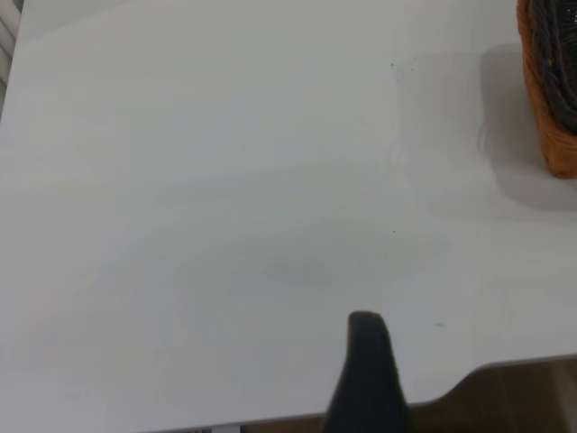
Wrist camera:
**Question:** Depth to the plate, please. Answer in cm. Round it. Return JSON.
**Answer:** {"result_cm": null}

**Question:** Need the farther of the point at (19, 68) and the point at (546, 225) from the camera. Return JSON.
**Answer:** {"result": "point at (19, 68)"}

**Question:** how far is the point at (435, 21) from the point at (250, 171) in real life
Answer in cm. Round it. Return JSON.
**Answer:** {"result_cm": 28}

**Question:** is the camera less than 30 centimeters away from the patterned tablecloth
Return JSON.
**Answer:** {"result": null}

**Question:** depth of the brown basket
Answer in cm. Round it. Return JSON.
**Answer:** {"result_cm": 46}

